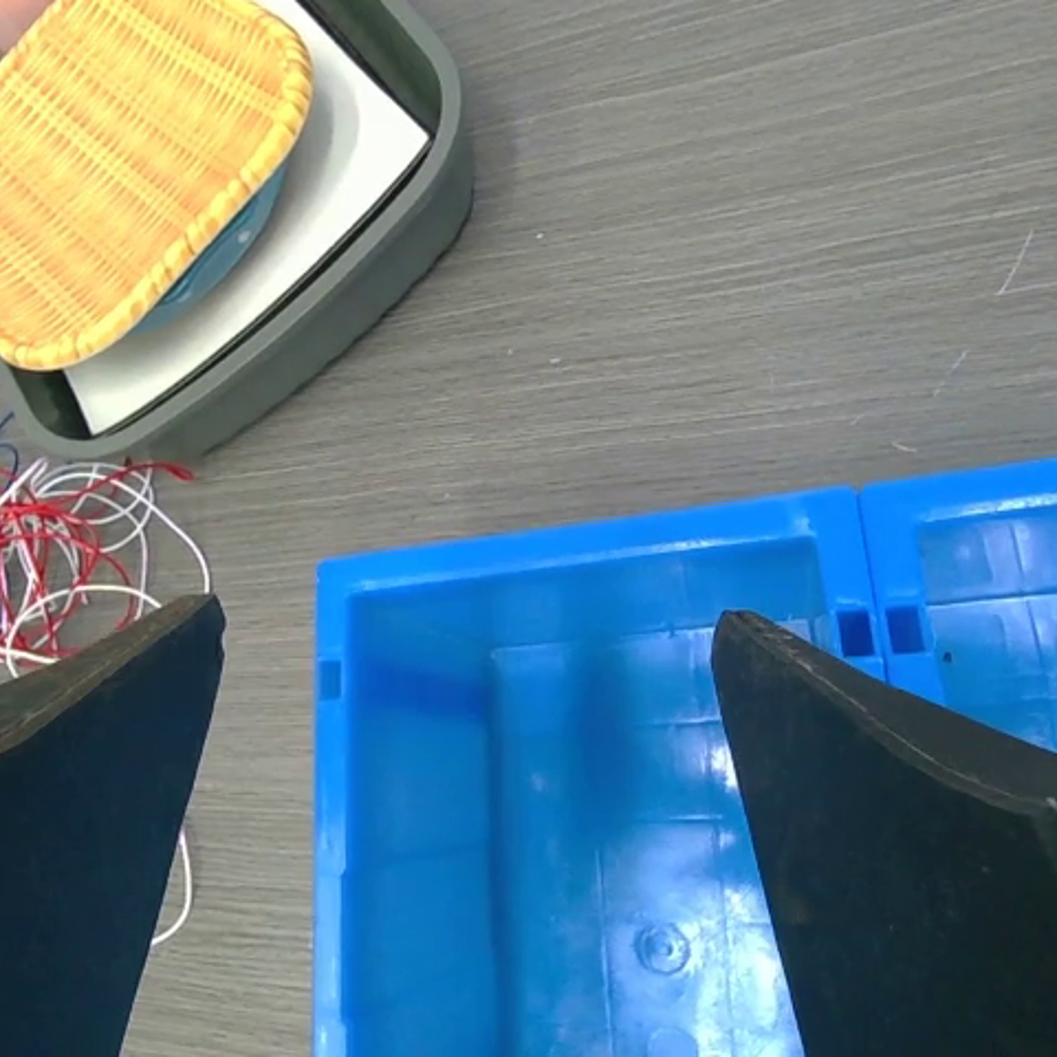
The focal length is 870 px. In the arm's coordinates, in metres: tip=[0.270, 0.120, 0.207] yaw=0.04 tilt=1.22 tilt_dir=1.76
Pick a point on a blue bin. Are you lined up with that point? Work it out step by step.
Blue bin: at (564, 727)
Spot straight below the gripper: (665, 727)
Gap right in the picture ~ -0.038 m
Gap up in the picture ~ 0.002 m
Picture right, in the arm's axes = (cos(yaw), sin(yaw)) = (cos(0.04), sin(0.04)) = (0.999, 0.040)
Picture up, in the arm's axes = (-sin(yaw), cos(yaw)) = (-0.040, 0.999)
Move = gap right * picture right + gap up * picture up = -0.038 * (0.999, 0.040) + 0.002 * (-0.040, 0.999) = (-0.038, 0.000) m
New position = tip + move = (0.270, 0.120) + (-0.038, 0.000) = (0.232, 0.120) m
Length of the move = sqrt((-0.038)**2 + 0.000**2) = 0.038 m
Lined up (within 0.02 m)? 0.038 >= 0.02, so no
